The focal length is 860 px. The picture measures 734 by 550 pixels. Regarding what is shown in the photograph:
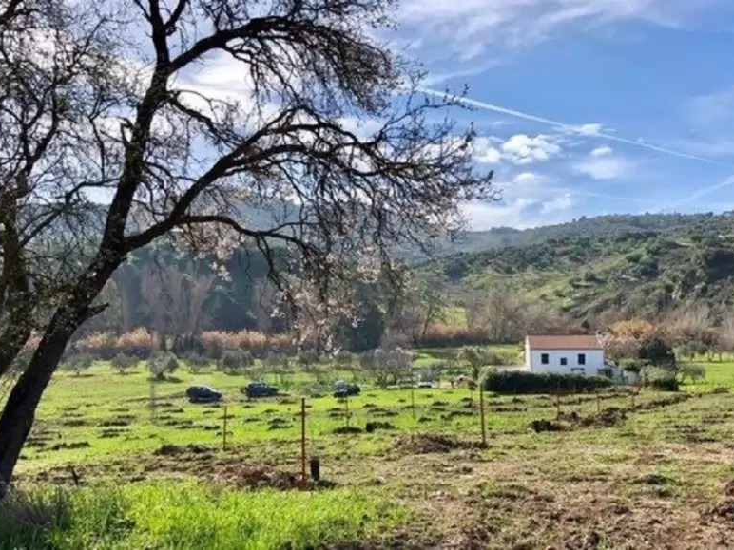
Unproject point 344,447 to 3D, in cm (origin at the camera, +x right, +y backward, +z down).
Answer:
(-61, -2355, 475)

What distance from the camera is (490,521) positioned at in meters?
9.01

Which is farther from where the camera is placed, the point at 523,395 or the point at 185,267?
the point at 523,395

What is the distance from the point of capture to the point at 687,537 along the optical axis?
8641 mm

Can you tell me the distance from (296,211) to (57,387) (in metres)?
63.0

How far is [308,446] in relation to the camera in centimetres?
2413

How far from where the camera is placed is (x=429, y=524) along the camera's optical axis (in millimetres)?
8764

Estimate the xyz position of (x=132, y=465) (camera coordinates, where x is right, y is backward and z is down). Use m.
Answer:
(-5.76, -21.08, 4.70)

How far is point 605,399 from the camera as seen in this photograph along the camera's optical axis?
42.3 meters

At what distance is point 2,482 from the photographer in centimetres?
1035

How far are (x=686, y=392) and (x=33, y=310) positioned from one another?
1654 inches

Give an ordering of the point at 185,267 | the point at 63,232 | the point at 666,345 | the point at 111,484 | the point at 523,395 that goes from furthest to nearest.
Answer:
the point at 666,345 → the point at 523,395 → the point at 185,267 → the point at 111,484 → the point at 63,232

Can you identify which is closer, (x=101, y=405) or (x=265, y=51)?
(x=265, y=51)

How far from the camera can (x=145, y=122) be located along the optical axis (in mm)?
11233

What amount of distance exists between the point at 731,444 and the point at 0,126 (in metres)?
17.3

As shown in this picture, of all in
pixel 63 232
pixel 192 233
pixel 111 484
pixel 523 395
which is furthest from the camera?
pixel 523 395

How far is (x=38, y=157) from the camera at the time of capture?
959 cm

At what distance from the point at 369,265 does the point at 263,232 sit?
5.32ft

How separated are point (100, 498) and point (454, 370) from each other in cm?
6259

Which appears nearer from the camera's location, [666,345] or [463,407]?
[463,407]

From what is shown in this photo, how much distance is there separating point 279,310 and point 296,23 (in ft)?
14.2

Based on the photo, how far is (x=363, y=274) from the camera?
41.8 feet

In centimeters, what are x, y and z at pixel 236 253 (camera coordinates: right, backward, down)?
(-228, -1493, -38)
